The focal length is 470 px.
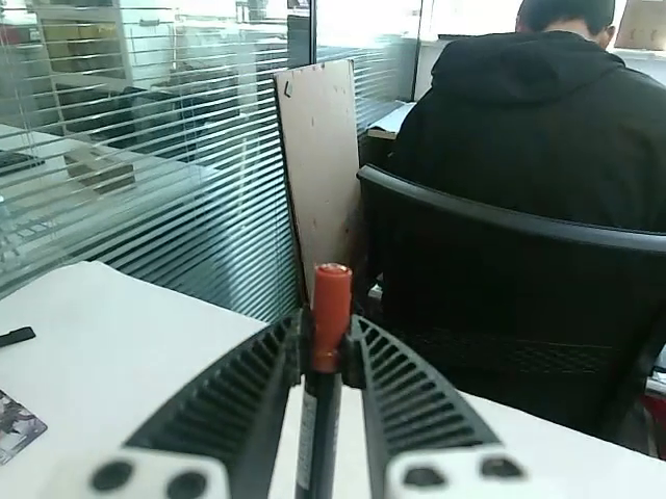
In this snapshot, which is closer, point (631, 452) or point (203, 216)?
point (631, 452)

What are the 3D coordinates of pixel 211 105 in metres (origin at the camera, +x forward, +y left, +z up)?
(0.971, 0.271, 0.298)

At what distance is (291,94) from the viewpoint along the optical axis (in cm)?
102.3

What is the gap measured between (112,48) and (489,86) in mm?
600

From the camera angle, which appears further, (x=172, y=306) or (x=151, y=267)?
(x=151, y=267)

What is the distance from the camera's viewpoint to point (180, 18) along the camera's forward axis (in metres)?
0.86

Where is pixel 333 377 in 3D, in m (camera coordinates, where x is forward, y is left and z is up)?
(0.129, 0.003, -0.035)

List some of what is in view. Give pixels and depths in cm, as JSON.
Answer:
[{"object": "red cap", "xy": [333, 297], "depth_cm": 12.5}]

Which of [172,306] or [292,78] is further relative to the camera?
[292,78]

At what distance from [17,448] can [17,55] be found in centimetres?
52.3

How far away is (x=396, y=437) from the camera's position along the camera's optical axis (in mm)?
89

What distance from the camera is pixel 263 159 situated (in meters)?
1.14

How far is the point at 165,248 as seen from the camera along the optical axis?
931mm

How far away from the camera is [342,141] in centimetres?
117.6

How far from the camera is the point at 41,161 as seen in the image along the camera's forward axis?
712 mm

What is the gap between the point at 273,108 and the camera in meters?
1.13

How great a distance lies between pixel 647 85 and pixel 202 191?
801 mm

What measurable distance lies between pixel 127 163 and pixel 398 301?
533 millimetres
